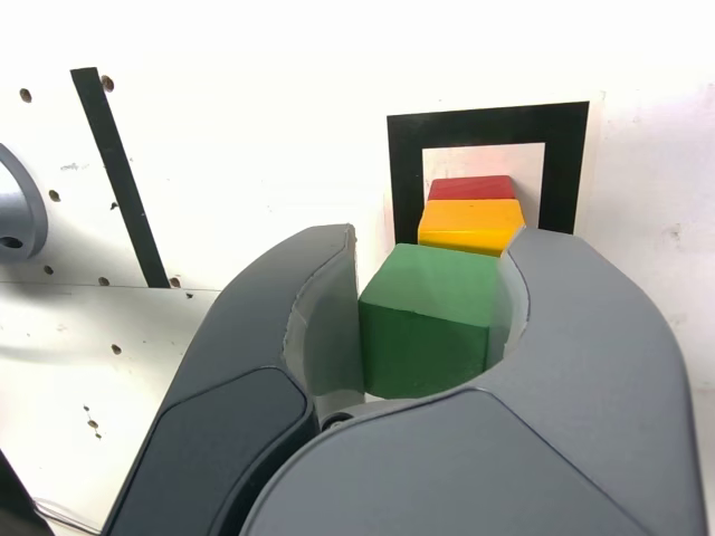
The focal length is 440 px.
distance camera the spot at (684,92)
In centimetres, please. Answer in JSON.
=> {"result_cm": 19.4}
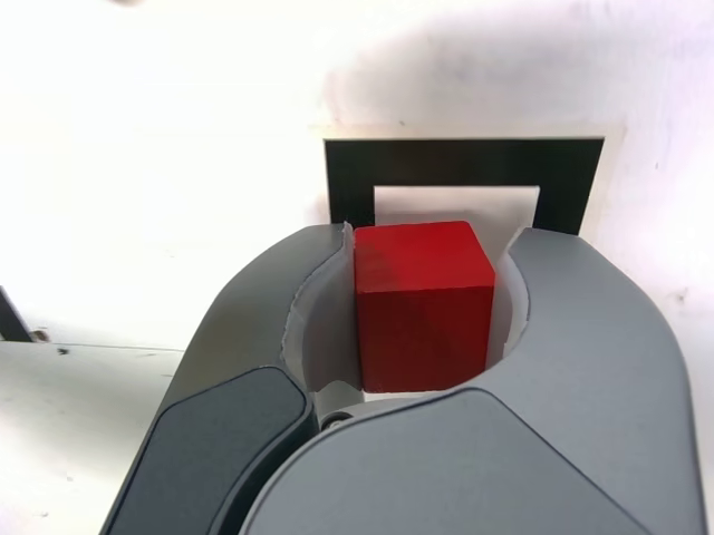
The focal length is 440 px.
distance camera the spot at (105,295)
In centimetres, please. Answer in JSON.
=> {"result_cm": 21.1}
